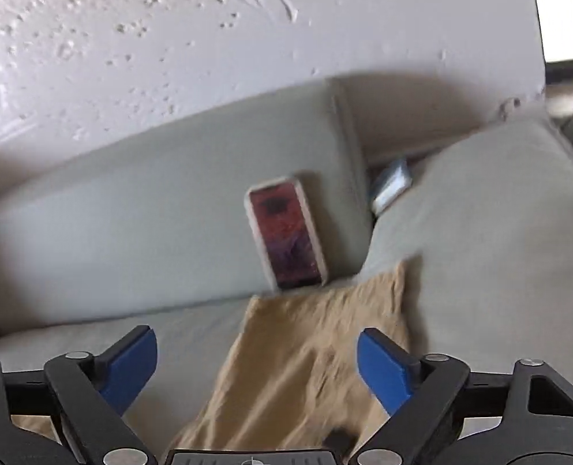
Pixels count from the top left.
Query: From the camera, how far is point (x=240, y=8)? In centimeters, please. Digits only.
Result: 59.9
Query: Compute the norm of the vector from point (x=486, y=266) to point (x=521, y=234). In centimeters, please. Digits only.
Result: 5.4
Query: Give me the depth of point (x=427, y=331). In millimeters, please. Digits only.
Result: 412
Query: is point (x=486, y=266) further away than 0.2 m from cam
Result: Yes
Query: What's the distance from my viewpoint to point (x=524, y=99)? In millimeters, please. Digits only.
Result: 632
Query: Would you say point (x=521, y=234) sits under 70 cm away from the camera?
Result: Yes
